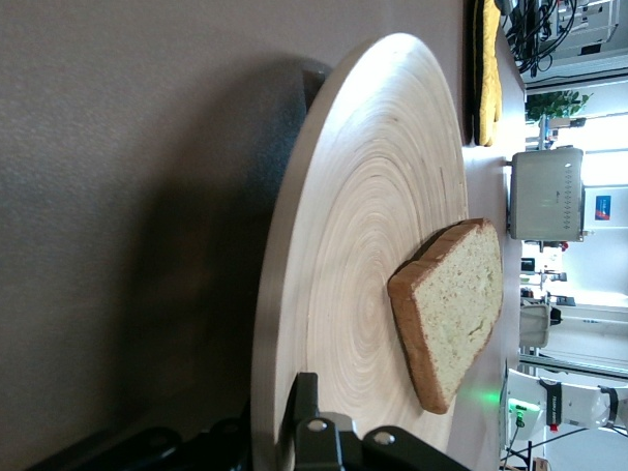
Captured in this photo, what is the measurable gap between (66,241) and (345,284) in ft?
0.471

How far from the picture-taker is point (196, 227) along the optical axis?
14.2 cm

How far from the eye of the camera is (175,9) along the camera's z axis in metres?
0.131

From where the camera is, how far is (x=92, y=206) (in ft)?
0.355

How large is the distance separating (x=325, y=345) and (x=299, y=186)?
107 millimetres

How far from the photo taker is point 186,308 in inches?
5.50

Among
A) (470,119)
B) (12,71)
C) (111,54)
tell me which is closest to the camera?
(12,71)

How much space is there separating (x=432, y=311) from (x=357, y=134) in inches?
5.76

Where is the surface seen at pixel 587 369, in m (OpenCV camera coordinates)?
(1.110, 0.543, 1.607)

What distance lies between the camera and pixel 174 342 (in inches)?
5.31

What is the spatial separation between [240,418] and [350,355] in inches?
4.44

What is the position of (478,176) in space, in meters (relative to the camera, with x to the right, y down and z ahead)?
(0.279, -0.100, 0.682)

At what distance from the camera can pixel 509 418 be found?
112.0 centimetres

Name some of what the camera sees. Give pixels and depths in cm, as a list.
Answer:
- bread (453, 307): 30.3 cm
- plate (360, 252): 23.3 cm

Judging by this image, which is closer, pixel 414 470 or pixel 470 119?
pixel 414 470

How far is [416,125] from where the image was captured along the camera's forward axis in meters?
0.257

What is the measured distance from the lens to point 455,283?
30.6 cm

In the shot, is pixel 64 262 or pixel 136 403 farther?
pixel 136 403
